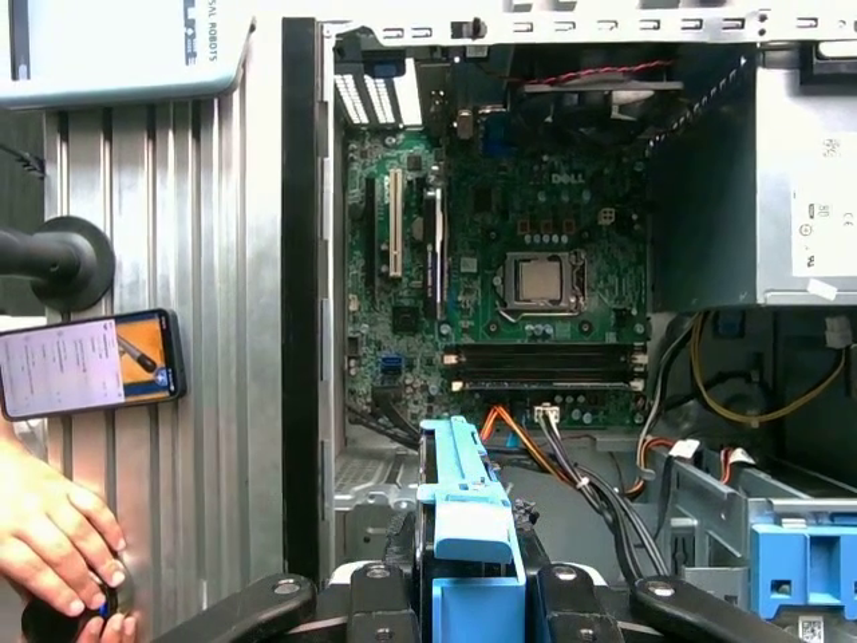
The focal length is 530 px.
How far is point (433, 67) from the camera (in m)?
0.33
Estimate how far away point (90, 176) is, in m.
0.46
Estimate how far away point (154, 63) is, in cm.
42.7
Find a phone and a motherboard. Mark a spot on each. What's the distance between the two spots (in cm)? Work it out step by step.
Phone: pixel (121, 361), depth: about 44.8 cm
Motherboard: pixel (498, 257), depth: about 43.2 cm
Gap across the image: about 33.1 cm
Depth gap = 44.8 - 43.2 = 1.6 cm
Straight-line distance = sqrt(gap across the image^2 + depth gap^2) = sqrt(33.1^2 + 1.6^2) = 33.1 cm
